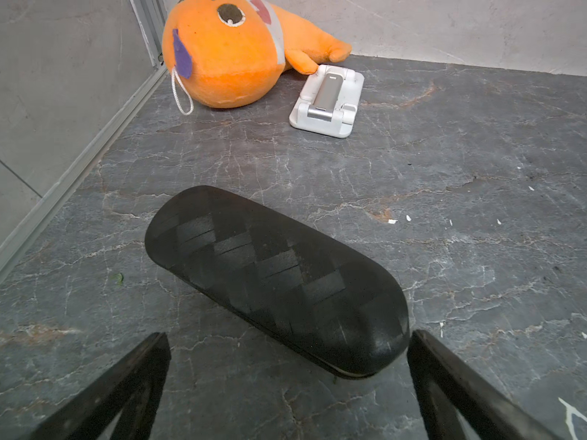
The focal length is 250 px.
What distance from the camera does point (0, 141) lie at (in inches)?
8.23

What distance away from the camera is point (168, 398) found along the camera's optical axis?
13.1 centimetres

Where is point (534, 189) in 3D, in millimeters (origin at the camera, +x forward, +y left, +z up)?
(221, -212, 26)

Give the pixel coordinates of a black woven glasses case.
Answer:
(275,281)

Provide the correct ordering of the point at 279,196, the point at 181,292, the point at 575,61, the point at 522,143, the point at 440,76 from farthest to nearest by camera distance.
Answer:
1. the point at 575,61
2. the point at 440,76
3. the point at 522,143
4. the point at 279,196
5. the point at 181,292

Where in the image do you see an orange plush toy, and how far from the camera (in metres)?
(226, 57), 0.198 metres

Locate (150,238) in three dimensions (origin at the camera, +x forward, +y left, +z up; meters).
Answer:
(0.146, 0.086, -0.010)

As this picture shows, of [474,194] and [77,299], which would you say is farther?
[474,194]

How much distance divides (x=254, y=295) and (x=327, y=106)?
0.185 m

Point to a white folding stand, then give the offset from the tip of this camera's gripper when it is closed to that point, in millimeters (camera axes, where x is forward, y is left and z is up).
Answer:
(326, 101), offset (143, -35, 157)

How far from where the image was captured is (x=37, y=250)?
17.1cm

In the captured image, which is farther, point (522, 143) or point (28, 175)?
point (522, 143)

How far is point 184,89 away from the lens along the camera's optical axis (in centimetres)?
21.0

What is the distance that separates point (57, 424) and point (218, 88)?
0.218 m

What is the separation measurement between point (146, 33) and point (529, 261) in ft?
1.698

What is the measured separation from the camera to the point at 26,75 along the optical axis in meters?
0.221

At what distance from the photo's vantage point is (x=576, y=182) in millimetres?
228

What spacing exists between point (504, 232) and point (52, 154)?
42.5 centimetres

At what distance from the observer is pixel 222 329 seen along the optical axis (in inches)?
5.91

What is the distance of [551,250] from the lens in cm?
18.8
